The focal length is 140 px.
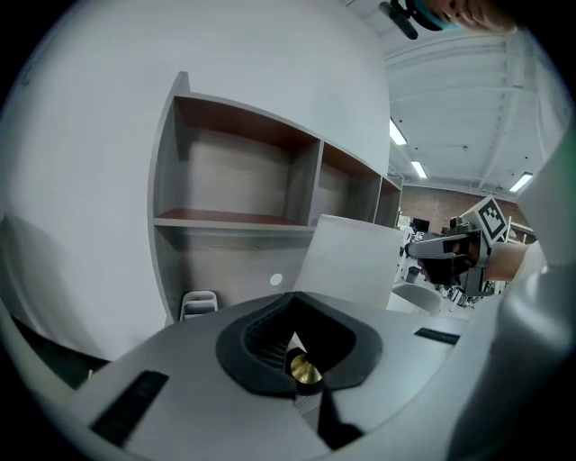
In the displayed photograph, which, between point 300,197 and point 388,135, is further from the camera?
point 388,135

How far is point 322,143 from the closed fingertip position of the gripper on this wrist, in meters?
0.310

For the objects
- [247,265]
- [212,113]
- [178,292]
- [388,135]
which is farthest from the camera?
[388,135]

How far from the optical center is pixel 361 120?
49.0cm

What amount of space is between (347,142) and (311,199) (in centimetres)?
38.6

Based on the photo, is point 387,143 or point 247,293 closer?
point 247,293

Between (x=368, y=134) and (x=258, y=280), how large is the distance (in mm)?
813

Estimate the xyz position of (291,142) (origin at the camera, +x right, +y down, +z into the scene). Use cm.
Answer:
(0.5, -22.2, 31.5)

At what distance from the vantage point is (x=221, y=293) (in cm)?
38.3

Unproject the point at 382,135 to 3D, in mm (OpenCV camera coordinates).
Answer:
(538, -537, 597)

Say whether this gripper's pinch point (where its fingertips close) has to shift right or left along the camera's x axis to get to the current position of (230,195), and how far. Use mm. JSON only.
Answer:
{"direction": "left", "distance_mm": 161}

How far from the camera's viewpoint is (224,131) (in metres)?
0.275

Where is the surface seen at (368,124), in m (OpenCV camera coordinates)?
(0.393, -0.518, 0.519)

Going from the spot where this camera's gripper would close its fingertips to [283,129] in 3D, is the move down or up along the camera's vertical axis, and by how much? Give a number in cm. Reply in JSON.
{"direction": "up", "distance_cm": 26.7}

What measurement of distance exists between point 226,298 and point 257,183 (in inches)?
14.85

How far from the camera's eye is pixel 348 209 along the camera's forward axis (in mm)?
564

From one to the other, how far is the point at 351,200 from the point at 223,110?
542 millimetres

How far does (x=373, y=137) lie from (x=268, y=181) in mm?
618

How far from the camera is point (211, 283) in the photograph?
1.181 ft

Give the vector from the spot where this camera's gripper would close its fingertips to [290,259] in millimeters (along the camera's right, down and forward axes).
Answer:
(-4, 58, 372)

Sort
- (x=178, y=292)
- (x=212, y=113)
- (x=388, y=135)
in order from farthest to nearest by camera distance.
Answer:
1. (x=388, y=135)
2. (x=178, y=292)
3. (x=212, y=113)

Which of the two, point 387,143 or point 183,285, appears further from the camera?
point 387,143

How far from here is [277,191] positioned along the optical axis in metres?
0.394

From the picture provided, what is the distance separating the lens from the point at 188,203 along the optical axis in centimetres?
28.7

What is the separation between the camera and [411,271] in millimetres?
1969

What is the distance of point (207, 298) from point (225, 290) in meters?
0.061

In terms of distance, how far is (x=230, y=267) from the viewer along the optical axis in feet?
1.250
